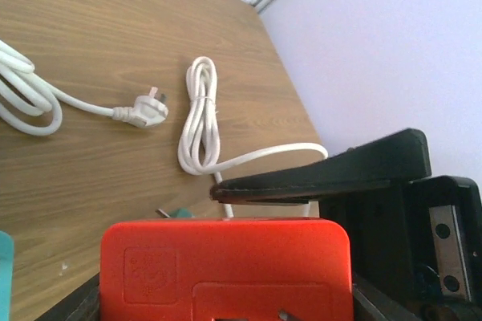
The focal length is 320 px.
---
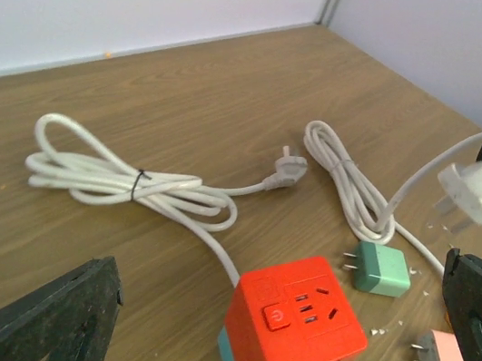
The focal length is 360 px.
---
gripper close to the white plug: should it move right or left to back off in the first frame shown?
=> right
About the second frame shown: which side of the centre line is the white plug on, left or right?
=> right
